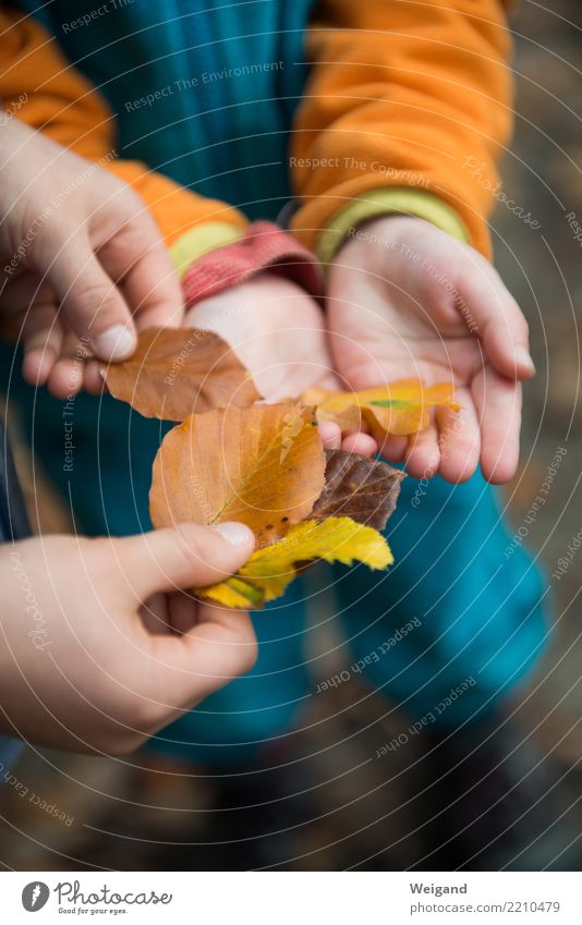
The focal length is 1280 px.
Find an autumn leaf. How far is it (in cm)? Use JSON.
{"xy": [296, 555], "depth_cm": 46.7}
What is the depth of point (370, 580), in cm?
60.5
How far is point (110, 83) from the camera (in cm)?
55.8
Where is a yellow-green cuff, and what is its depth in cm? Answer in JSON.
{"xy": [388, 207], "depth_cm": 55.0}
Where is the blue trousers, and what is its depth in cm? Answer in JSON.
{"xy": [375, 611], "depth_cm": 61.2}
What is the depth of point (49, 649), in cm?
46.0
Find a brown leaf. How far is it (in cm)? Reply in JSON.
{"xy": [239, 470], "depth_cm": 47.6}
